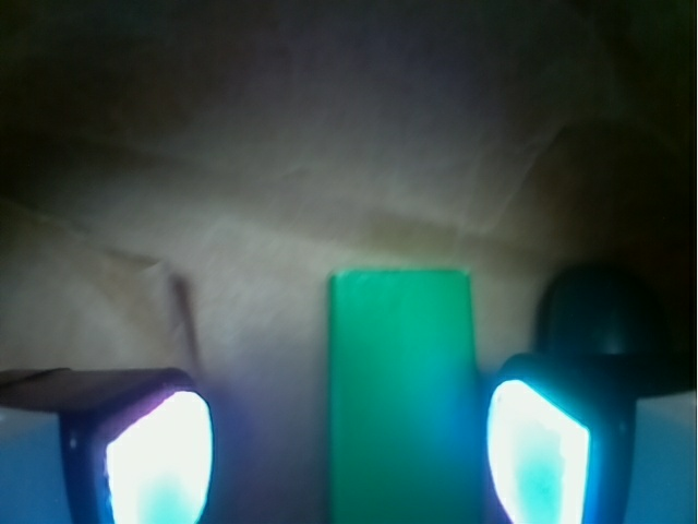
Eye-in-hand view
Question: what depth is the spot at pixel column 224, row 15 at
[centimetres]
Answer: About 5.5 centimetres from the camera.

